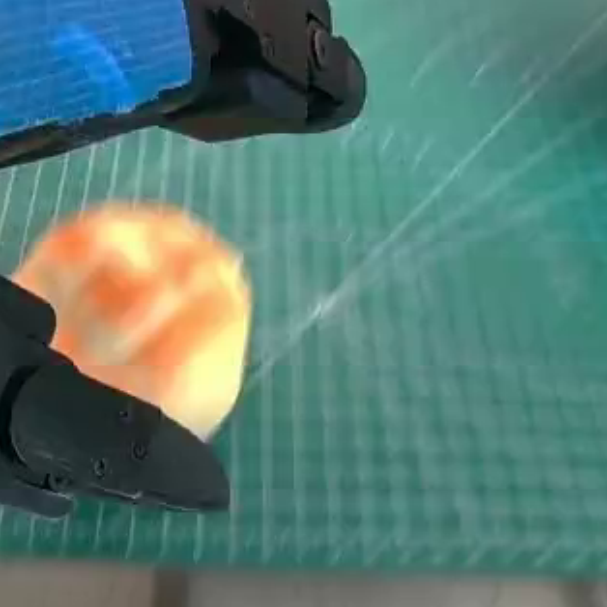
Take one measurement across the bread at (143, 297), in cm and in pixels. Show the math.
Physical size ≈ 6.5 cm
Endpoints: (40, 240), (245, 353)
Size in the image = √((245 - 40)² + (353 - 240)²) = 234 px
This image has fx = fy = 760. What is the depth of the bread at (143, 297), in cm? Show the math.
Distance = focal length × physical size / size in the image = 760 × 6.5 / 234 = 21.1 cm
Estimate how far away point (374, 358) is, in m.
0.241
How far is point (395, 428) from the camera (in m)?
0.228
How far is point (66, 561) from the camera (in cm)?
21.3
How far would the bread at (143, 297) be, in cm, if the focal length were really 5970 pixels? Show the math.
Distance = focal length × physical size / size in the image = 5970 × 6.5 / 234 = 165.8 cm
